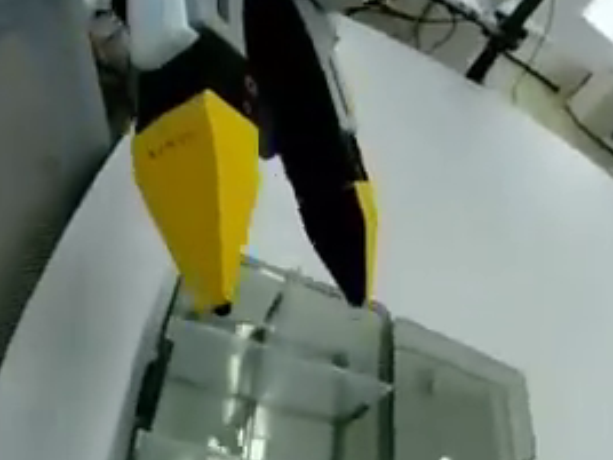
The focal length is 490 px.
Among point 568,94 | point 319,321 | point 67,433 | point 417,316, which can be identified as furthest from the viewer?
point 568,94

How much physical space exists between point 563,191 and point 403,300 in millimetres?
453

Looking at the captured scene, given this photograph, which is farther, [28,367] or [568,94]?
[568,94]

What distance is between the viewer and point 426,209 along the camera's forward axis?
441 millimetres

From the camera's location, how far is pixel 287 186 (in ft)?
1.245

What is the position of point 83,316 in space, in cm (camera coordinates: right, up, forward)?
(-12.2, -4.0, 24.2)

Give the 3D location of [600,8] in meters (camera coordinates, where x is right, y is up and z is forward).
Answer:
(2.685, 2.407, 3.783)

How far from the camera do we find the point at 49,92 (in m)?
0.269

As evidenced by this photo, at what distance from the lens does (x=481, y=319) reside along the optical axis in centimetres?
36.9

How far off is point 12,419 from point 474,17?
84.6 centimetres

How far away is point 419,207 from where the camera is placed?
1.440 ft

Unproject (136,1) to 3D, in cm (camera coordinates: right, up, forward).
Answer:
(-4.4, 6.2, 11.1)

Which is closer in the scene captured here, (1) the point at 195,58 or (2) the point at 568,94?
(1) the point at 195,58

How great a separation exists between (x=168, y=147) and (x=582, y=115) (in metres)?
4.885

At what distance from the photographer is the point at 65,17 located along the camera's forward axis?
0.852 ft

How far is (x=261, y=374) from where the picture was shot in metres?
0.225

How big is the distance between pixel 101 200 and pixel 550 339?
38.6cm

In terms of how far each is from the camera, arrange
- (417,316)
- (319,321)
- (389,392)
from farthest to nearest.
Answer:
(417,316), (319,321), (389,392)

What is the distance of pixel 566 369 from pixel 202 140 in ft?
1.304

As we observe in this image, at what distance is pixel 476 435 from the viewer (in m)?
0.256

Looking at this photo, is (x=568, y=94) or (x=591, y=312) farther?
(x=568, y=94)

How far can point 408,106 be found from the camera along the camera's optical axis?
586 mm

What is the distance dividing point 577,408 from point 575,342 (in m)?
0.082
